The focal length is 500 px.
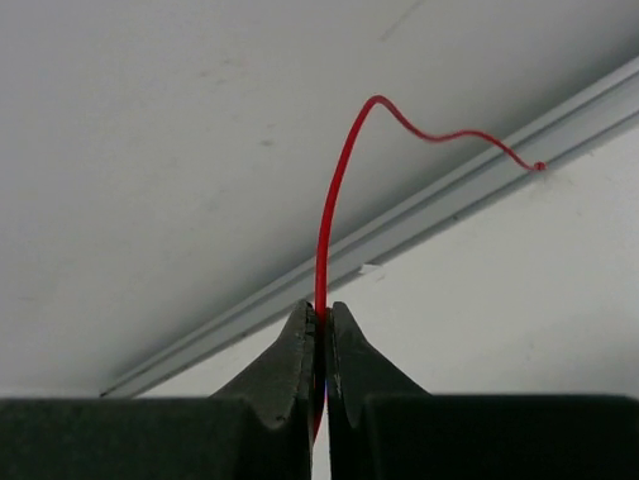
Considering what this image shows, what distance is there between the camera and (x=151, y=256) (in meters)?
0.532

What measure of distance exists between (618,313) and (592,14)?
0.200 metres

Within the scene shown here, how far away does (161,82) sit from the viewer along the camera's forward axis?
328 millimetres

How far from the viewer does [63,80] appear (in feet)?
1.031

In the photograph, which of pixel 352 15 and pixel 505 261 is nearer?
pixel 352 15

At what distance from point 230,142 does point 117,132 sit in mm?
83

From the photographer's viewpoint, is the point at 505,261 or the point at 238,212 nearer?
the point at 505,261

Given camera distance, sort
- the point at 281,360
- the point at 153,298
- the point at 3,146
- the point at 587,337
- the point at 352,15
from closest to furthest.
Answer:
the point at 281,360
the point at 352,15
the point at 587,337
the point at 3,146
the point at 153,298

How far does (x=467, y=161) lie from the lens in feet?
1.478

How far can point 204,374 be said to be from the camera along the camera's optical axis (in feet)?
2.107

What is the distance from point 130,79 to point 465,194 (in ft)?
0.935

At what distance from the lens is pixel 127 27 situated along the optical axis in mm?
288

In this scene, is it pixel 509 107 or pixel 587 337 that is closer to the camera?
pixel 587 337

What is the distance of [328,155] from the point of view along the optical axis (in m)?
0.421

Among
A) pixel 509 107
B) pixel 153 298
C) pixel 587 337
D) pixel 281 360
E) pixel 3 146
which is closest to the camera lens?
pixel 281 360

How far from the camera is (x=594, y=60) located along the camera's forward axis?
361 millimetres

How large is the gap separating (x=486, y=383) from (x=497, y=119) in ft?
0.696

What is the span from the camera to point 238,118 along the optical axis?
1.203ft

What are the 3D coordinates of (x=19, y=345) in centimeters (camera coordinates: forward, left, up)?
(70.2, 42.4, -14.9)

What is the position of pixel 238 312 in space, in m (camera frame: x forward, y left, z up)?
(0.644, 0.104, -0.094)

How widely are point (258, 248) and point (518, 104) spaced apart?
0.300m

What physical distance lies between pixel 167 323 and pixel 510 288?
0.499 metres

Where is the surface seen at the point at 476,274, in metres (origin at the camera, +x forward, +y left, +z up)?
(0.398, -0.127, -0.028)
